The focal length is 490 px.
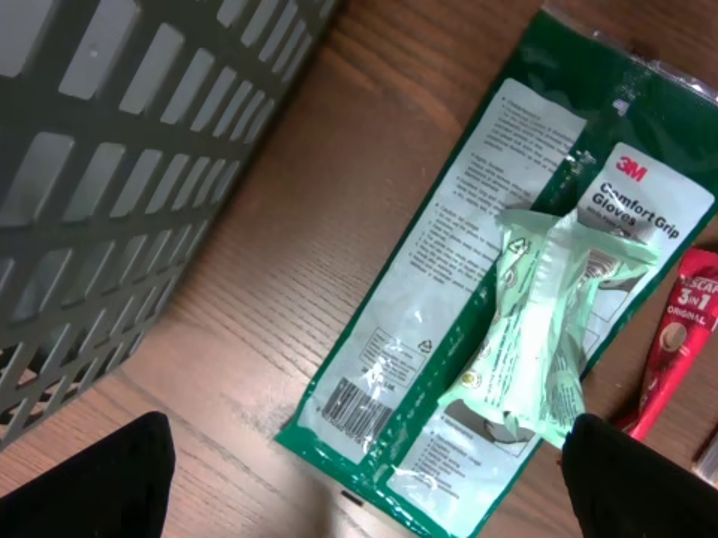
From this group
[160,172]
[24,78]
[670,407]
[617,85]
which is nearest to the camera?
[24,78]

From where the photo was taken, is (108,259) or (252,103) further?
(252,103)

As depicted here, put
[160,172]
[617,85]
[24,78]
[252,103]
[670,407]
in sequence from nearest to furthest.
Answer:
[24,78]
[160,172]
[252,103]
[617,85]
[670,407]

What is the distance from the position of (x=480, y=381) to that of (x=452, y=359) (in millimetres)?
32

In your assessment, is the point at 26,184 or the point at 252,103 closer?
the point at 26,184

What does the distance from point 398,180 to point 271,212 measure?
8.2 centimetres

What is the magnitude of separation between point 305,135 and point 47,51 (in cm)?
20.6

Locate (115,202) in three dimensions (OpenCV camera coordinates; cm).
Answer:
(-7.9, -2.2, 15.8)

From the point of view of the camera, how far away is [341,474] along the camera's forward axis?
0.305 meters

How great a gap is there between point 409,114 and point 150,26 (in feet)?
0.616

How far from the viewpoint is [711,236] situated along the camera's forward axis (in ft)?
0.883

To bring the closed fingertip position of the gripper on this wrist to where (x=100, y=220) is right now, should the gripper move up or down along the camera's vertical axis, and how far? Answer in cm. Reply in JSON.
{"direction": "up", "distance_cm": 4.9}

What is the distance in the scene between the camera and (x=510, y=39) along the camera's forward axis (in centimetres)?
27.4

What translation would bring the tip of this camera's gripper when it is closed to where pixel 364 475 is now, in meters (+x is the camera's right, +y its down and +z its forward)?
(0.003, 0.095, 0.206)

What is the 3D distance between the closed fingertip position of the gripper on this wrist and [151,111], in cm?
11.3

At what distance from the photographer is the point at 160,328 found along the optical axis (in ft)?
1.063

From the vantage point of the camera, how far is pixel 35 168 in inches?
4.43

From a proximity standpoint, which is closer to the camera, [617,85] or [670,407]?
[617,85]

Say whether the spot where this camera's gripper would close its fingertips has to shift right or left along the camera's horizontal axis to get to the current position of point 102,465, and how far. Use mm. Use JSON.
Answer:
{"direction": "left", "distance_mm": 40}

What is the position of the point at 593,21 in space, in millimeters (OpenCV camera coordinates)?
(130, -138, 267)

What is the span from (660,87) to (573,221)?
0.294 ft

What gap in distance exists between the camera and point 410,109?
0.286 meters

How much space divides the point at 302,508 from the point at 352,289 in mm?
153

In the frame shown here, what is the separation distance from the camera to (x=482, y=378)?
252 millimetres

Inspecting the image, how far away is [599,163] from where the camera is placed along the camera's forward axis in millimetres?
260

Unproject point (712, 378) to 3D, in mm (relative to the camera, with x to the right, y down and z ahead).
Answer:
(205, 64, 277)

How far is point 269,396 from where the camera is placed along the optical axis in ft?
1.043
